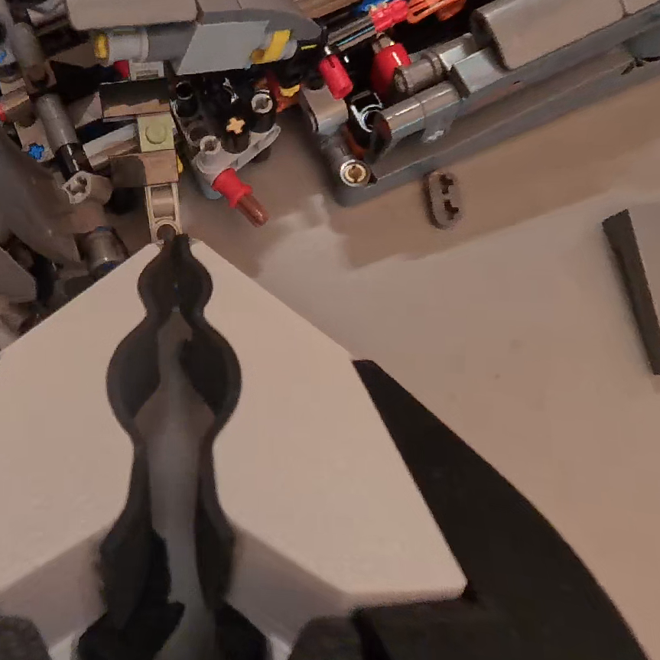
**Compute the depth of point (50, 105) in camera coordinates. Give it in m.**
Somewhere near 0.124 metres.

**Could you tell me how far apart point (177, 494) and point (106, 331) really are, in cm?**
Close to 7.0 centimetres.

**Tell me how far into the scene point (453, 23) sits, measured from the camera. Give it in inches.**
It's about 6.4 inches away.

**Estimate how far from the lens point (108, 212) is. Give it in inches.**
It's 6.2 inches away.

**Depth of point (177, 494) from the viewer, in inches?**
Its depth is about 6.0 inches.

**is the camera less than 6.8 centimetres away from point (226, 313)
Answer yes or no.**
No.

